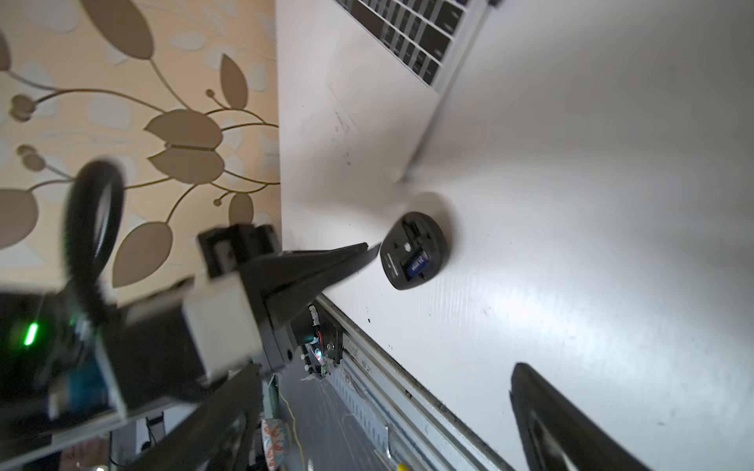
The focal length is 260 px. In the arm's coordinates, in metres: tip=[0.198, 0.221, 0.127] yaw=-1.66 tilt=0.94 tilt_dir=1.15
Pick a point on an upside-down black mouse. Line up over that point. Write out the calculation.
Upside-down black mouse: at (414, 250)
Going straight down, the gripper lands at: (535, 292)
Error right in the picture ≈ -0.086 m
Error up in the picture ≈ 0.012 m
Picture right, in the arm's axes = (cos(yaw), sin(yaw)) = (cos(-1.66), sin(-1.66)) = (-0.089, -0.996)
Picture up, in the arm's axes = (-sin(yaw), cos(yaw)) = (0.996, -0.089)
Move = error right × picture right + error up × picture up = -0.086 × (-0.089, -0.996) + 0.012 × (0.996, -0.089) = (0.020, 0.085) m
Goal = tip + move = (0.198, 0.221) + (0.020, 0.085) = (0.218, 0.306) m
Distance to move = √(0.020² + 0.085²) = 0.087 m
Lined up already (within 0.02 m)? 0.087 ≥ 0.02, so no
